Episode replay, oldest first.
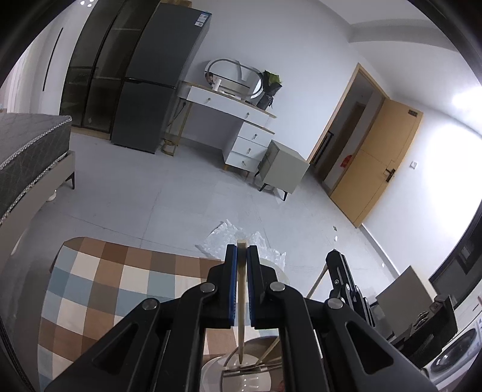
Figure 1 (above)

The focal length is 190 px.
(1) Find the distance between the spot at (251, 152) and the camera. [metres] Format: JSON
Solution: {"result_m": 1.80}
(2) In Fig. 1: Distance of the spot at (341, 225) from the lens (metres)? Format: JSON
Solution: {"result_m": 2.15}
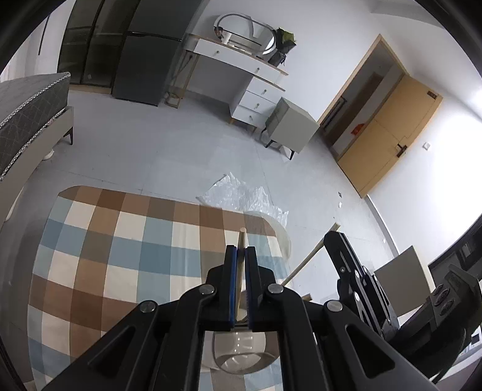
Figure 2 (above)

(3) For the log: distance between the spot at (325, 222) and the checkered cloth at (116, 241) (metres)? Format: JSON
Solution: {"result_m": 1.43}
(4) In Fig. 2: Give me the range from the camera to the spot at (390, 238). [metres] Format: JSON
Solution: {"result_m": 1.87}
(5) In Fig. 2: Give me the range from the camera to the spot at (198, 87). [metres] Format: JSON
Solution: {"result_m": 1.86}
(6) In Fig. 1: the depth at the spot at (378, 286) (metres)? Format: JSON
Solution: {"result_m": 1.36}
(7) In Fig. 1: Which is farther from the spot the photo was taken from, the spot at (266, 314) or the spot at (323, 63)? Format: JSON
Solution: {"result": "spot at (323, 63)"}
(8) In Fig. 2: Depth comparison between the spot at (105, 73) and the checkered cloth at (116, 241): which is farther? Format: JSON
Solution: {"result": "spot at (105, 73)"}
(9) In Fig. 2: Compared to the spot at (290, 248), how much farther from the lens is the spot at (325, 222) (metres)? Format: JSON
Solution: {"result_m": 0.65}
